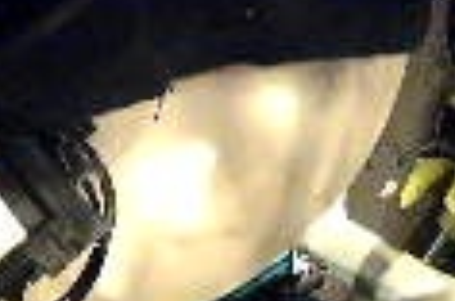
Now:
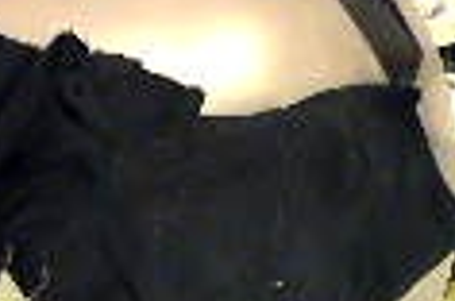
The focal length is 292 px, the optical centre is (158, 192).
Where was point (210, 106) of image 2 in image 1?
out of view
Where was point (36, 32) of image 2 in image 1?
out of view
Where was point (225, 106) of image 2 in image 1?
out of view
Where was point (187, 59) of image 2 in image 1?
out of view
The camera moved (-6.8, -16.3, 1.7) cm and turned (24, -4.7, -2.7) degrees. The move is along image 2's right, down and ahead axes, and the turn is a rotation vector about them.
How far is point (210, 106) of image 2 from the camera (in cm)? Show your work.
Same point in image 1: out of view, so can't triangulate
Depth by eye ≈ 19.3 cm
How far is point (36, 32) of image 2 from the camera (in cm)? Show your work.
Same point in image 1: out of view, so can't triangulate
Depth by eye ≈ 15.6 cm
